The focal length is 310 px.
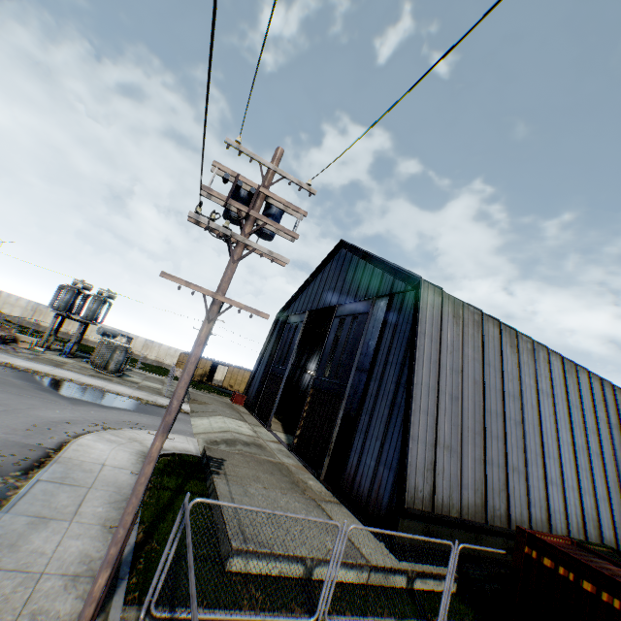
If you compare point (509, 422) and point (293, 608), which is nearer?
point (293, 608)

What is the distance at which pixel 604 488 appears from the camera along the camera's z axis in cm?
1712

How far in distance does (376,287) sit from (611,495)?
681 inches

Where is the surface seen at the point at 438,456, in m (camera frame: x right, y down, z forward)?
(5.03, 5.75, 12.23)

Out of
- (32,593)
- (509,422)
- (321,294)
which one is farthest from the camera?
(321,294)

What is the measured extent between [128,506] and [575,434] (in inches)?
860

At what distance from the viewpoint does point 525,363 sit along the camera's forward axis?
17094mm

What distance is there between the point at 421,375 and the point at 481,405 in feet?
12.5

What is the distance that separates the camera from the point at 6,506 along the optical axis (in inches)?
289

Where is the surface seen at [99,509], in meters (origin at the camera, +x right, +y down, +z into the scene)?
(-5.73, 5.41, 8.43)

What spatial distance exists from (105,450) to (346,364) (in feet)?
40.0

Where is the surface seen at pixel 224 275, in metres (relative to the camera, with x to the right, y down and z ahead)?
(-1.85, -0.76, 6.69)

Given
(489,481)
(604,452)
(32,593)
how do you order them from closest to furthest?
1. (32,593)
2. (489,481)
3. (604,452)

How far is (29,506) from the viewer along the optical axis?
7656mm

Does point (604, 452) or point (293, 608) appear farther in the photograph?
point (604, 452)

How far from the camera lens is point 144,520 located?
8.79 meters

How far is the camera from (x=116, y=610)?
5.69 m

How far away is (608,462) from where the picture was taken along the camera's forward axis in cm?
1808

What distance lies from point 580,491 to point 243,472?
17.0 m

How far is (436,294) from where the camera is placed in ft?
50.1

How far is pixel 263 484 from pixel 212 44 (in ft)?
46.3

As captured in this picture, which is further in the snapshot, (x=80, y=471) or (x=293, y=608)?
(x=80, y=471)

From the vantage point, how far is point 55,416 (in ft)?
47.8
